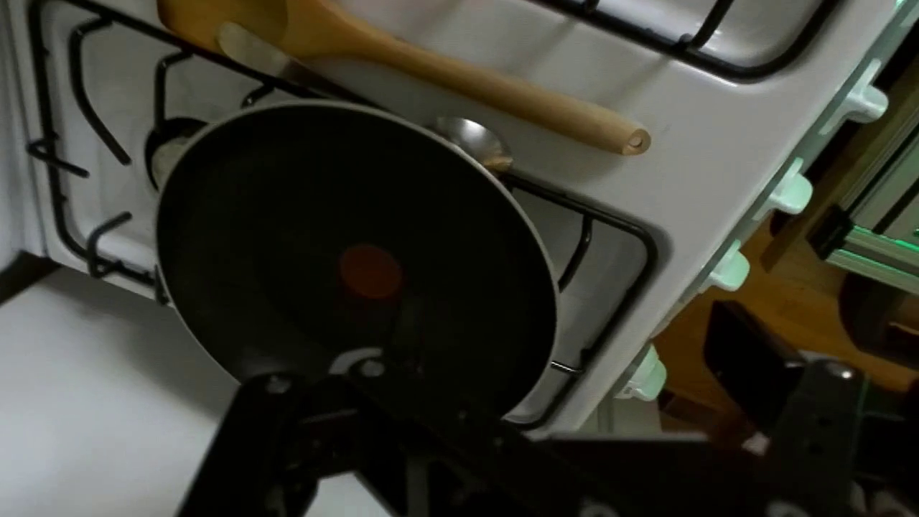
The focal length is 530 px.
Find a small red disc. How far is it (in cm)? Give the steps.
Position in the image: (370, 271)
Edge pixels: (339, 271), (402, 271)
Size in the image = 402 - 339 = 63 px
Real size ≈ 4.7 cm
Distance = focal length · real size / size in the image = 530 · 4.7 / 63 = 39.5 cm
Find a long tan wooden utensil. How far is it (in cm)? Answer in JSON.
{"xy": [503, 91], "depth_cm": 30.7}
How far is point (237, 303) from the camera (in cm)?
38.6
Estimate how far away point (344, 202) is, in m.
0.342
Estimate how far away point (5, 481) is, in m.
0.385
